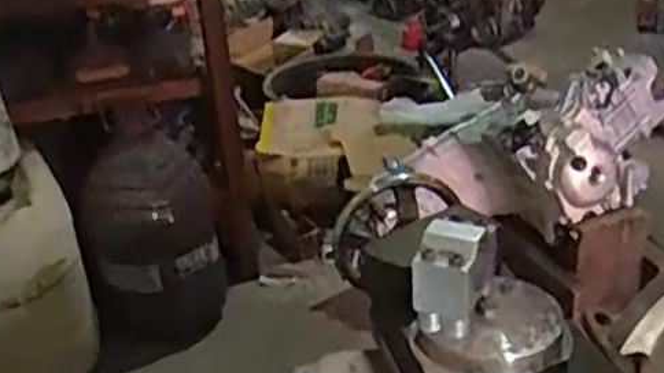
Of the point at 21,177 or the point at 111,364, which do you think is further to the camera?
the point at 111,364

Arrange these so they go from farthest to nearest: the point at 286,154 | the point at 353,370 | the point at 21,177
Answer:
the point at 286,154 → the point at 21,177 → the point at 353,370

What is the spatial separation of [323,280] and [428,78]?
86.0cm

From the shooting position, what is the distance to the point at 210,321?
1944 millimetres

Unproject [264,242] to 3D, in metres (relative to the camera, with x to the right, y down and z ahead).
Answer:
(-0.159, 0.130, 2.037)

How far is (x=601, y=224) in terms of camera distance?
5.794ft

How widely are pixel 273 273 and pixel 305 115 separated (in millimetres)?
455

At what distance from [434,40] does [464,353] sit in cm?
209.3

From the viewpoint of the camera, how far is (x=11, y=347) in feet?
5.500

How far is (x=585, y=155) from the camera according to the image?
5.537 feet

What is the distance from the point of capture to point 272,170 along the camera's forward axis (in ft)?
6.950

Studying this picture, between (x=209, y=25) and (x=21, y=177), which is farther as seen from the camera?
(x=209, y=25)

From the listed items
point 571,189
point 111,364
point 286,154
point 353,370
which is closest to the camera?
point 353,370

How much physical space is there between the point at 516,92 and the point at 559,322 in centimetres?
136.9

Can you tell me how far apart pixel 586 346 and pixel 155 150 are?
1256mm

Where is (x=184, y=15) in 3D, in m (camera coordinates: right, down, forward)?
(-0.365, -0.423, 2.174)

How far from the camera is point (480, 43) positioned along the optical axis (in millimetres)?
2625

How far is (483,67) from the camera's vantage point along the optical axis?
2.711 metres

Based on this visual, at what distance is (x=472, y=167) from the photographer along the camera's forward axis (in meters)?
1.860

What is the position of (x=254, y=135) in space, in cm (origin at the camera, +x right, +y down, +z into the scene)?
(-18.9, -12.6, 213.7)

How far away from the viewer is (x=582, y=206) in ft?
5.658

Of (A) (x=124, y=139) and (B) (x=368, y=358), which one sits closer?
(B) (x=368, y=358)

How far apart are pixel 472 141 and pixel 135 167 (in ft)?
2.345
